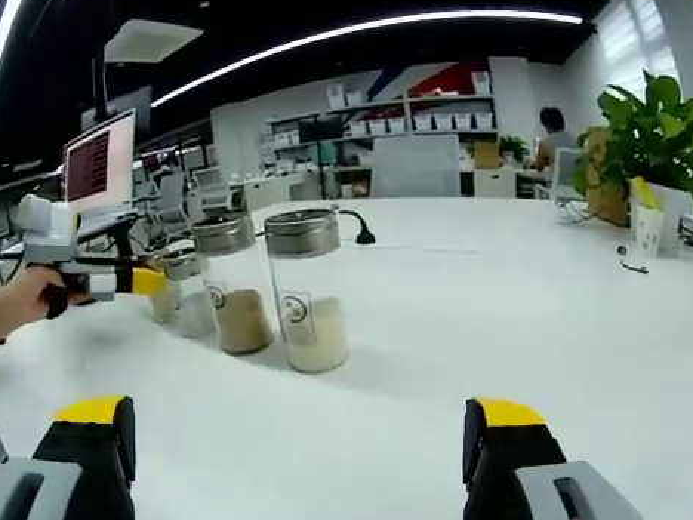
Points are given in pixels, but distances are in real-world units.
* **the spot at <501, 154>–the spot at <388, 8> distance:** 2.19 metres
* **the spot at <502, 165> depth:** 2.62 metres
* **the spot at <54, 233> z-depth:** 0.22 metres
* **est. distance the spot at <502, 165> to the spot at <299, 125>:** 2.52 metres
* **depth to the spot at <561, 313>:** 0.28 metres
* **nearer item, the spot at <299, 125> vs the spot at <388, 8>:** The spot at <388, 8>
* **depth of the spot at <76, 246>:** 0.25 metres
